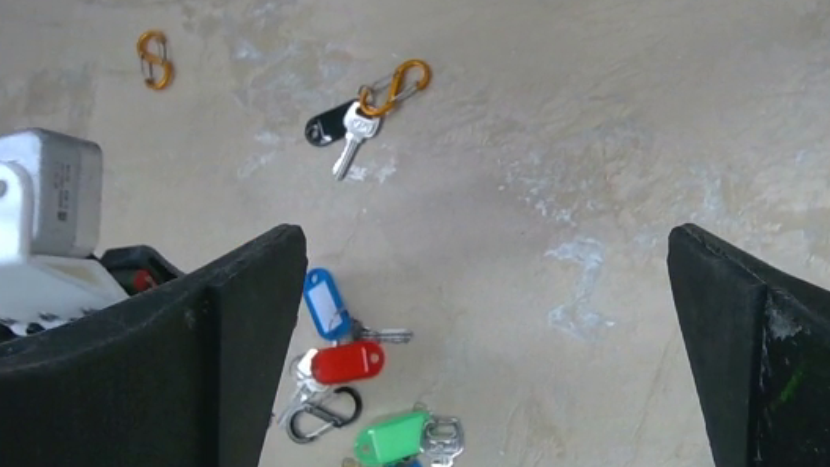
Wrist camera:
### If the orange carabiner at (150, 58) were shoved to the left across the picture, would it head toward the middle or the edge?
The edge

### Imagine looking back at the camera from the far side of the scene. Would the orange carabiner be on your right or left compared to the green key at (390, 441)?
Right

